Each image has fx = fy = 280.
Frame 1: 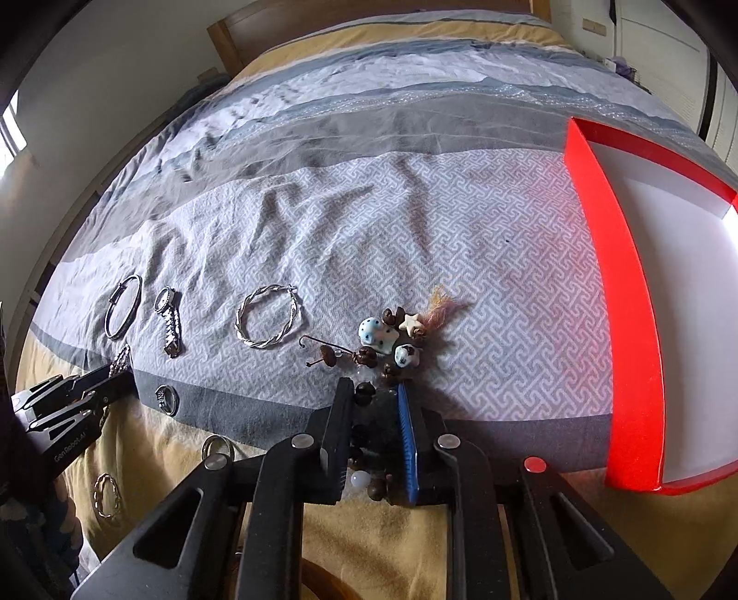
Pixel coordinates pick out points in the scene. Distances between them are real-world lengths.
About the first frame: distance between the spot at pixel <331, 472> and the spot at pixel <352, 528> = 0.048 m
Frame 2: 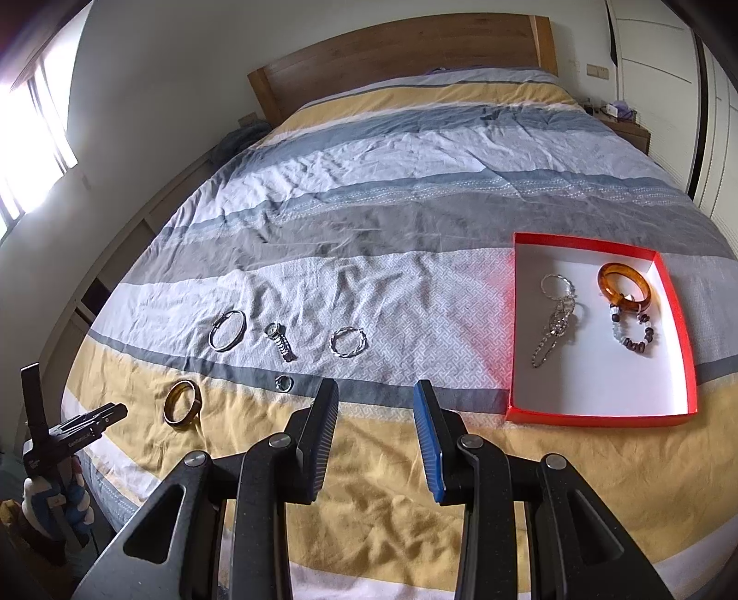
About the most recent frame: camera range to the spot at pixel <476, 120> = 0.706 m
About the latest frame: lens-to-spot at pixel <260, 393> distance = 0.298 m
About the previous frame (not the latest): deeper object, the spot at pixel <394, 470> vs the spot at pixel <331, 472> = the spot at pixel <394, 470>
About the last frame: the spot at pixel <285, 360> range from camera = 0.316 m
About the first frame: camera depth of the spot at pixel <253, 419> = 0.120 m
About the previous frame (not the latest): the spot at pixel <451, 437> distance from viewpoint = 0.077 m
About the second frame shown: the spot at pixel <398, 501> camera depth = 0.198 m
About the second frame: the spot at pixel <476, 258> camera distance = 0.334 m
